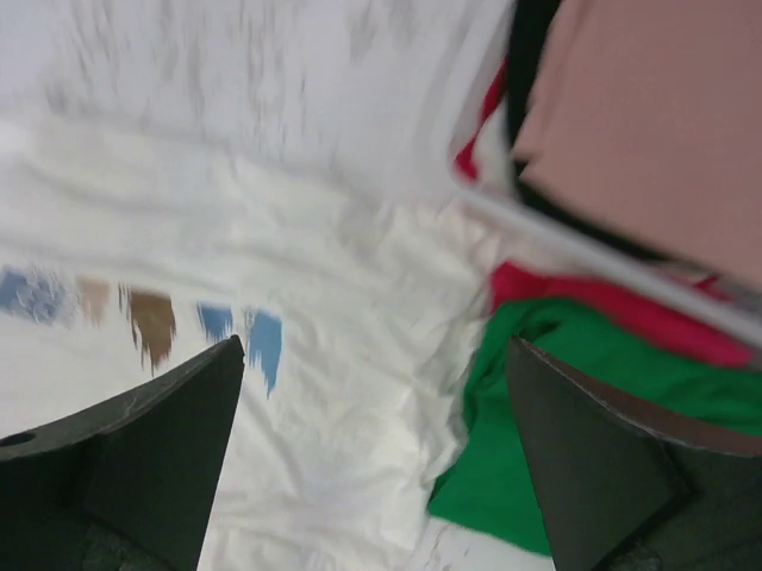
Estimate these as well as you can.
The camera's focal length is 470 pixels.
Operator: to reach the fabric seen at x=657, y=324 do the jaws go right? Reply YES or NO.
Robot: YES
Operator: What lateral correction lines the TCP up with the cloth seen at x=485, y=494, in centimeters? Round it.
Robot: From here, 8 cm right.
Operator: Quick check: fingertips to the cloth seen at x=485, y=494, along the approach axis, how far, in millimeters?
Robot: Close to 27 mm.
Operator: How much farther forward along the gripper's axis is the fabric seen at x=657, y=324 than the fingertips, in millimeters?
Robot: 137 mm in the pointing direction.
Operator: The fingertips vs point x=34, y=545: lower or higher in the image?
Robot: In the image, the fingertips appear higher than point x=34, y=545.
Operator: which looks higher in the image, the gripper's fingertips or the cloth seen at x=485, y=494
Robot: In the image, the gripper's fingertips appear higher than the cloth seen at x=485, y=494.
